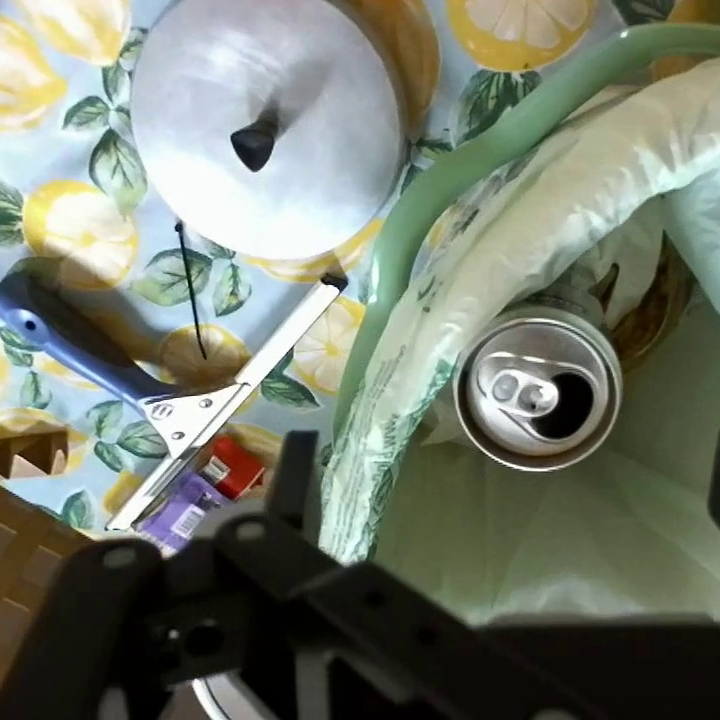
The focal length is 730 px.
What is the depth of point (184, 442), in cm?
53.2
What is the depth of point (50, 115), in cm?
43.2
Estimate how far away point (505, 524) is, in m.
0.363
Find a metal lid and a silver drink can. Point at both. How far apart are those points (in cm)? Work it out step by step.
Metal lid: at (265, 98), depth ≈ 39.1 cm
Silver drink can: at (536, 373), depth ≈ 24.3 cm
Difference across the image ≈ 18.4 cm
Depth difference = 39.1 − 24.3 = 14.8 cm
Straight-line distance = √(difference across the image² + depth difference²) = √(18.4² + 14.8²) = 23.6 cm
